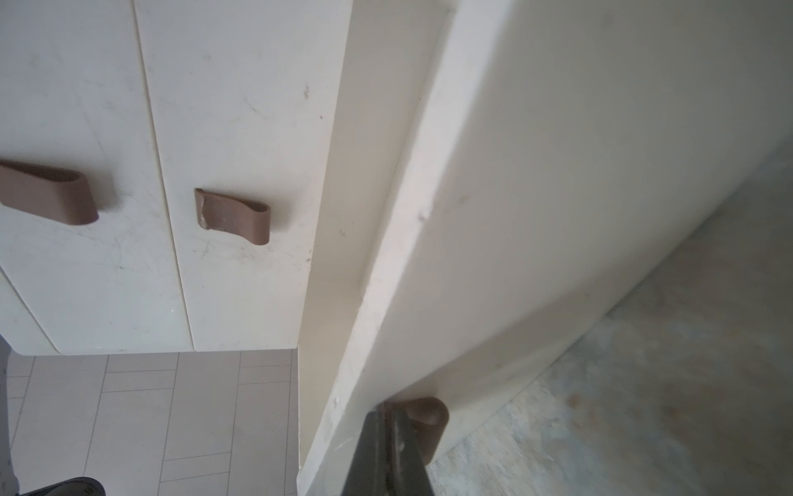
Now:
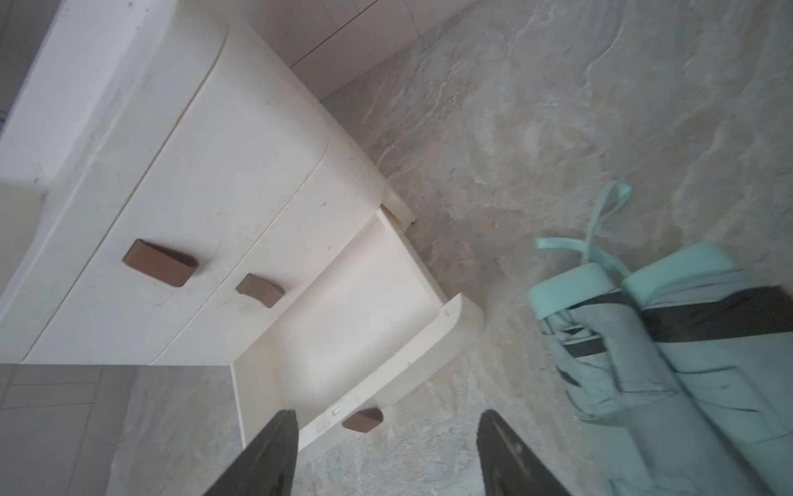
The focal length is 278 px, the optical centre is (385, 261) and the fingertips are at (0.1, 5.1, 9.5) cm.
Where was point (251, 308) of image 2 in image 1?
[253, 255]
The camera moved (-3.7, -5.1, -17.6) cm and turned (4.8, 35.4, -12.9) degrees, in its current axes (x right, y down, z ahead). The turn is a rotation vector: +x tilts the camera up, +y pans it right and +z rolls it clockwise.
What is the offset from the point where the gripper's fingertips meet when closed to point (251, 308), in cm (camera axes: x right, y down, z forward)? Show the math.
In image 1: (253, 255)
Lens distortion: small
With the camera's turn undone = (253, 255) rotated by (-4.8, -35.4, 12.9) degrees = (-99, 199)
Parallax in x = -99 − 251 = -350 px
Pixels from centre = -99 − 385 = -484 px
Depth = (focal length × move right − pixels from centre × move ahead) / parallax = (278 × (-3.7) − (-484) × (-17.6)) / (-350) = (-1028.6 − 8518.4) / (-350) = -9547 / (-350) = 27.3 cm
Right of the camera ≈ -13.1 cm
Down from the camera ≈ 4.3 cm
Offset = (right, down, depth) − fingertips = (-13.1, 4.3, 27.3) − (0.1, 5.1, 9.5) = (-13.2, -0.8, 17.8) cm
Between the fingers? no
